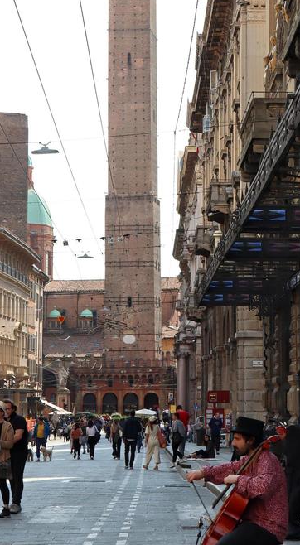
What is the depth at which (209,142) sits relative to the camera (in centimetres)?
5876

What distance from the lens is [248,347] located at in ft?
131

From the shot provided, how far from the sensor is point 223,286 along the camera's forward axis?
31233 millimetres

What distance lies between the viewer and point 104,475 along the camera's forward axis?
1274 inches

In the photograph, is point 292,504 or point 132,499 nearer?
point 292,504

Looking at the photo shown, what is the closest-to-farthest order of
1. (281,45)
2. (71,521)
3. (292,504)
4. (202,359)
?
1. (292,504)
2. (71,521)
3. (281,45)
4. (202,359)

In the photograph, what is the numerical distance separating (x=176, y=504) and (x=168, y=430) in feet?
119

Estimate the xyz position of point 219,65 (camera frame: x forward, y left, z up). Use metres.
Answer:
(52.41, -2.77, 8.27)

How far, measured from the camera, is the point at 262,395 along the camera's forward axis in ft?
125

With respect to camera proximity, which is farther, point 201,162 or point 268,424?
point 201,162

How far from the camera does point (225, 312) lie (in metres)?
47.7

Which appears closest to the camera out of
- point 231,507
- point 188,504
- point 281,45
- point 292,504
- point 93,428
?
point 231,507

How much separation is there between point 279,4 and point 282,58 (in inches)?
265

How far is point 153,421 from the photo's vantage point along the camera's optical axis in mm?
33825

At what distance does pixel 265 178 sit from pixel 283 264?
382 inches

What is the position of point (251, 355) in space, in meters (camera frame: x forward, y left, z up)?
(39.87, -3.07, -2.51)

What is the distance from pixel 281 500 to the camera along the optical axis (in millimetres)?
9054

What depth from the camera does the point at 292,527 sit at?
41.4ft

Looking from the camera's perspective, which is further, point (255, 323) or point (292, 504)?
point (255, 323)

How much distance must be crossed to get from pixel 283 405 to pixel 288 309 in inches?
115

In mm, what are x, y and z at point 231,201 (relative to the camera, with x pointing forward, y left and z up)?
(43005, -2670, 2316)

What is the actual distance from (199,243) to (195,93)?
10.3 m

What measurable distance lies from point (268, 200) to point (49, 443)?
61.1 m
